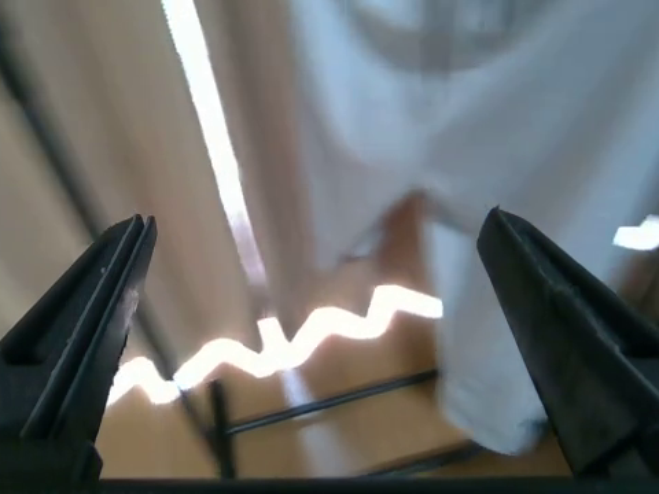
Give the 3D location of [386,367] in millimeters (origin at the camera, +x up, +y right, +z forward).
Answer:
(-246, 114, 936)

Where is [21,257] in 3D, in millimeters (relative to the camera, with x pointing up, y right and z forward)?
(-15, -447, 610)

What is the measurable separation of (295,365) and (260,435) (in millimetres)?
158

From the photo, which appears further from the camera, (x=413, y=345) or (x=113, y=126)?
(x=413, y=345)

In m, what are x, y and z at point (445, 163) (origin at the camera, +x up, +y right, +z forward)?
(0.079, 0.109, 0.443)

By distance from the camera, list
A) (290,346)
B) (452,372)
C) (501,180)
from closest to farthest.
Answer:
(501,180)
(452,372)
(290,346)

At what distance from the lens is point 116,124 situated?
1.785 feet

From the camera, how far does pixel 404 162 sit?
1.583 feet

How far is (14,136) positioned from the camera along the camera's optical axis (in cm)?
50.5

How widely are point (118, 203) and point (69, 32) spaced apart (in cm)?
23.3

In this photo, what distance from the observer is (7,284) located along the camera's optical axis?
639 millimetres

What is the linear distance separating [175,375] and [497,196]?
2.384 ft

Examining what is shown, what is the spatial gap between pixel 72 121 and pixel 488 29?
18.72 inches

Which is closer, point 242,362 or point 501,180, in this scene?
point 501,180

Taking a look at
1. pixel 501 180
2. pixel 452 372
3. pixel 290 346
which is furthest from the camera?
pixel 290 346

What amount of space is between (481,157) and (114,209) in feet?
1.606

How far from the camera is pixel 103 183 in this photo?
595 millimetres

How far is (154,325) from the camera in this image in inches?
31.06

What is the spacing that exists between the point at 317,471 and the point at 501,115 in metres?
0.697

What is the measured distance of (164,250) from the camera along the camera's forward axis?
69.3cm

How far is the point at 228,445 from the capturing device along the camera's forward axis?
0.836 meters

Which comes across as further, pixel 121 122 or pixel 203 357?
pixel 203 357

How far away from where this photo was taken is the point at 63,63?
0.491 metres
